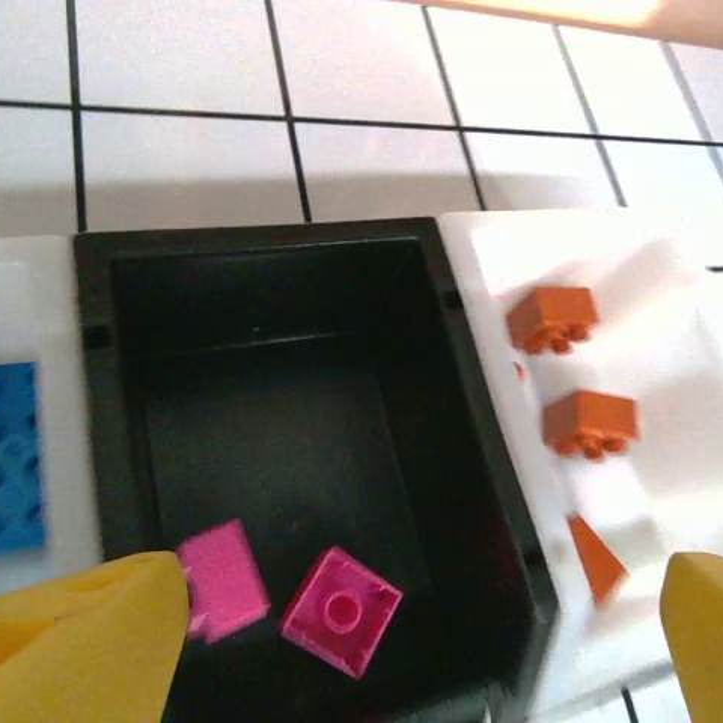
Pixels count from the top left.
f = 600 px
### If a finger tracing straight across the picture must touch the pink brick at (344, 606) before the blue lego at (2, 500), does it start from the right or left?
right

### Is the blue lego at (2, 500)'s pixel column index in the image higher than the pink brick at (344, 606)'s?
no

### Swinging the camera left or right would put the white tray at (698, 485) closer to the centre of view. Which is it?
right

